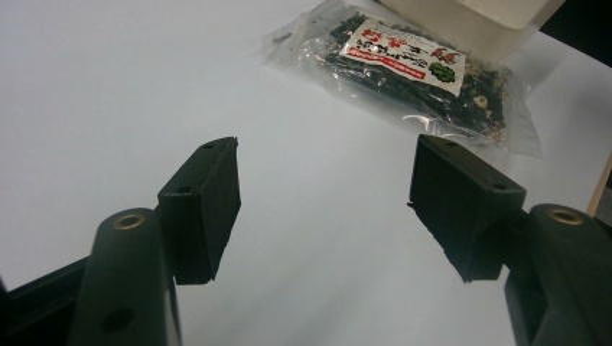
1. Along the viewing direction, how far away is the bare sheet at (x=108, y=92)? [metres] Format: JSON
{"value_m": 0.241}
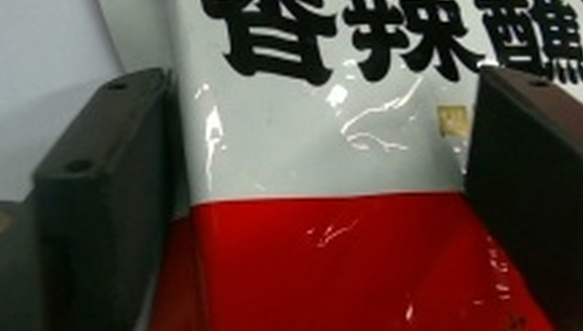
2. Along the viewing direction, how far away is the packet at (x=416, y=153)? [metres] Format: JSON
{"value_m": 0.103}
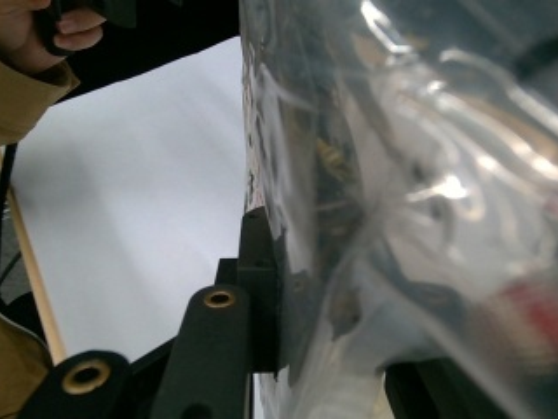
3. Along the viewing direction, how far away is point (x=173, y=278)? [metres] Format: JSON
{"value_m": 0.362}
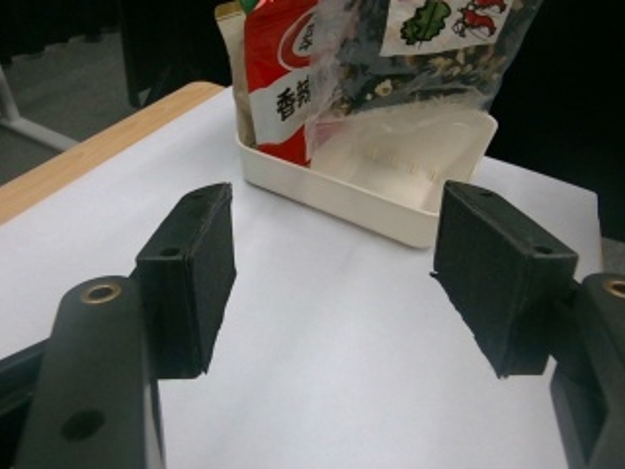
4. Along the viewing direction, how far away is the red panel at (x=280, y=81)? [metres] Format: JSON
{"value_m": 0.364}
